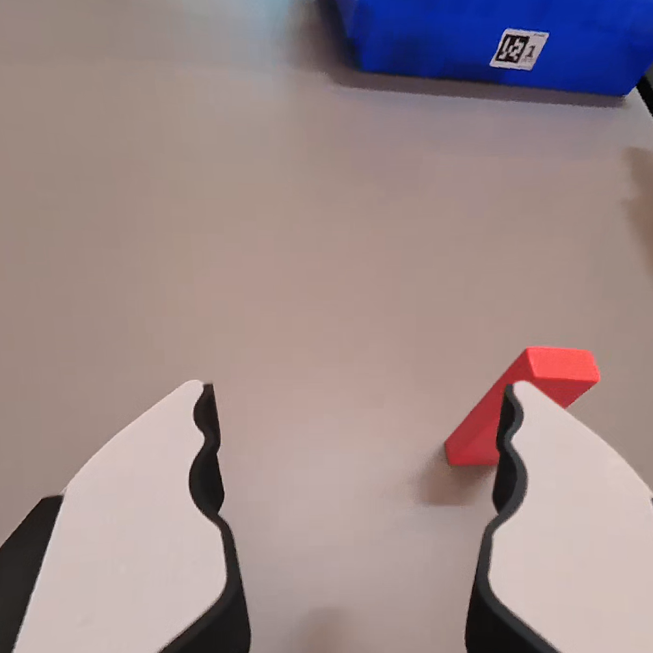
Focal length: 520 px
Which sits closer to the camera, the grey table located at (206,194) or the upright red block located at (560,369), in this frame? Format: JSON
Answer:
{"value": "upright red block"}
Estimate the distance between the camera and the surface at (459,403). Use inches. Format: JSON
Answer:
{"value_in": 11.5}
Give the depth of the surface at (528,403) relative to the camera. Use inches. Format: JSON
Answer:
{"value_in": 4.3}
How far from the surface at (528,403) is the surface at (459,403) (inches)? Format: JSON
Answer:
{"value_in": 7.3}
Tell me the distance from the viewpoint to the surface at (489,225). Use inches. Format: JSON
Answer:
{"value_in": 15.1}
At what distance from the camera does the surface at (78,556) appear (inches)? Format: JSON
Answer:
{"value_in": 3.0}
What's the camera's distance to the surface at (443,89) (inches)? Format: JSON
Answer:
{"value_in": 18.6}
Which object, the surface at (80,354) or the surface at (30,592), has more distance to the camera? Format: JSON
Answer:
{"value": "surface at (80,354)"}
